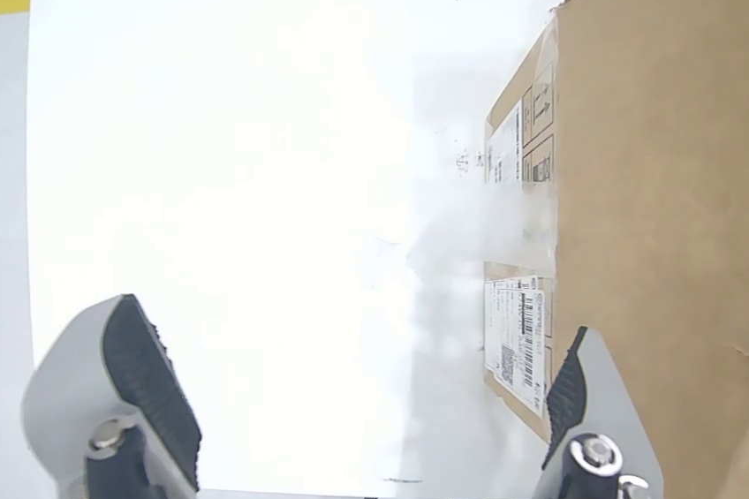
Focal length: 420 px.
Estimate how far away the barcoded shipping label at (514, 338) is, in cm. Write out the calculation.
Physical size ≈ 8.2 cm
Endpoints: (514, 278), (514, 395)
Apparent size = 395 - 278 = 117 px
Depth = focal length * physical size / apparent size = 420 * 8.2 / 117 = 29.4 cm
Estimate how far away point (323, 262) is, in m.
0.386
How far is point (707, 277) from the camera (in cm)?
14.6
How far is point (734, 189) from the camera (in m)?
0.137
